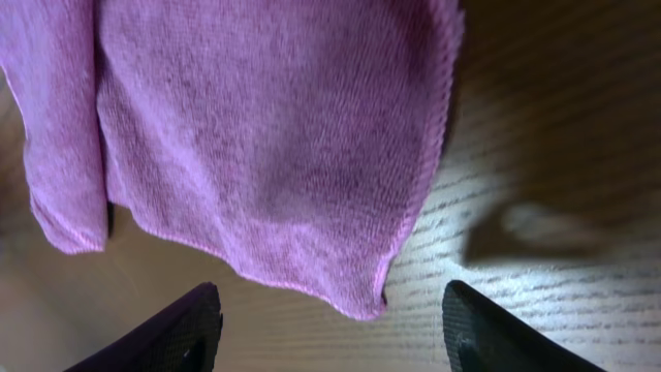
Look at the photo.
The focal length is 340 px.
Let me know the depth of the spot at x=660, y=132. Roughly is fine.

7 cm

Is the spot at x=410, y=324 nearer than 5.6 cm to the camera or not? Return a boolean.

False

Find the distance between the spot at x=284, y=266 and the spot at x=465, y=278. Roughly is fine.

7 cm

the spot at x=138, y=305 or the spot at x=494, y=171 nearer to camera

The spot at x=494, y=171

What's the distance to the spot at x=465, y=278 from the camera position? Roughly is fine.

10 cm

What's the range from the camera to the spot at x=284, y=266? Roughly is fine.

13 cm

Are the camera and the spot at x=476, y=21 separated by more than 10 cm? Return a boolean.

False

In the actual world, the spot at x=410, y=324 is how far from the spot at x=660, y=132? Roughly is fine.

9 cm

